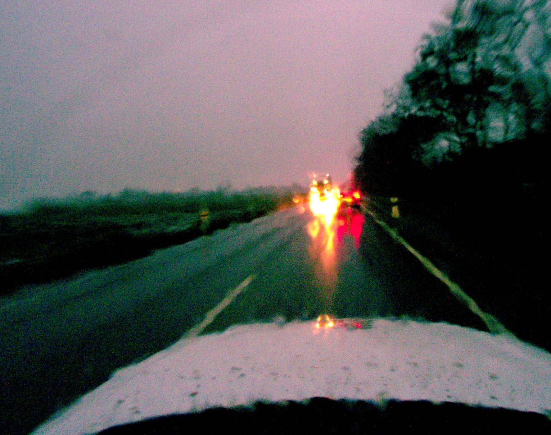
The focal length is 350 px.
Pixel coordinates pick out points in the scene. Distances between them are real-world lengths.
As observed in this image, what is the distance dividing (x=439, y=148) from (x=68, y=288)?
107 feet

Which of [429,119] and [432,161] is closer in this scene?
[429,119]

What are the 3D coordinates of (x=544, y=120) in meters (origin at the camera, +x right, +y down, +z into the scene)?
(9.97, -3.52, 11.14)

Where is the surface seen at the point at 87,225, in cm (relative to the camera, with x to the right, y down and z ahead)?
(-1999, 70, 4317)

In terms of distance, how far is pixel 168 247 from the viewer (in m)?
11.1

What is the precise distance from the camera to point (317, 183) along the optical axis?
5637cm

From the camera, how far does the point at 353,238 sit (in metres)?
22.4

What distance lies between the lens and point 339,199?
73.6 ft

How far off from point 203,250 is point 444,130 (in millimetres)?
16924

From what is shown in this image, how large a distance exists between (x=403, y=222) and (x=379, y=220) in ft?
4.12

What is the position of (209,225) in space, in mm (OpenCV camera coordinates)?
(-3231, 354, 19297)

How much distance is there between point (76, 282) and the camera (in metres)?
7.57

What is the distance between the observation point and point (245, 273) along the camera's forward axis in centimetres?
673

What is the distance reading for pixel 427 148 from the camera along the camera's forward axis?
3075 cm

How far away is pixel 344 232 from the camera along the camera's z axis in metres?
22.4

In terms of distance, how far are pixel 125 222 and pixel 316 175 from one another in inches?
1158

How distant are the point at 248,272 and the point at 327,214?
16.5m

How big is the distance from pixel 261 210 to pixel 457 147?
16.4 metres

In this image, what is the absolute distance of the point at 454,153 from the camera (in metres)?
22.0

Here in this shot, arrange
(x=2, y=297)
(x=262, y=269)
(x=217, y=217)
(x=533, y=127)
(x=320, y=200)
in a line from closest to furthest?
(x=262, y=269), (x=2, y=297), (x=533, y=127), (x=217, y=217), (x=320, y=200)

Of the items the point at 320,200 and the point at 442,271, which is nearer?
the point at 442,271

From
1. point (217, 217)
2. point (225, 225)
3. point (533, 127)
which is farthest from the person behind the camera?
point (217, 217)

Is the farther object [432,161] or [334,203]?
[432,161]
